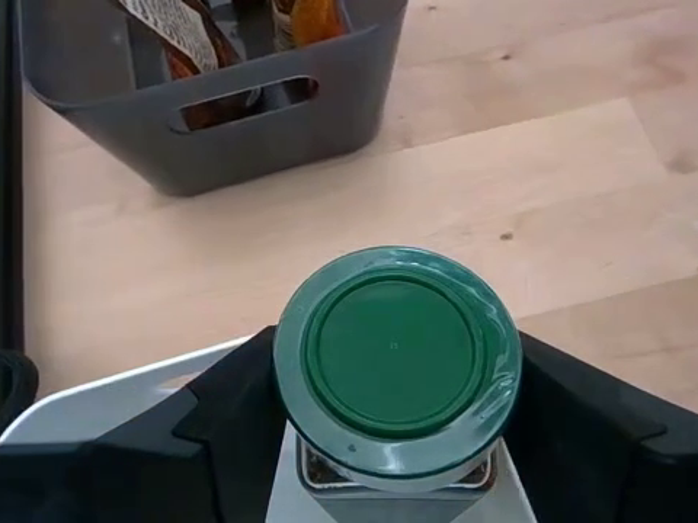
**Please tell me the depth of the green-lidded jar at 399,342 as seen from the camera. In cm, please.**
Roughly 8.4cm.

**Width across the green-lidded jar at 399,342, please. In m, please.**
It's about 0.043m across.

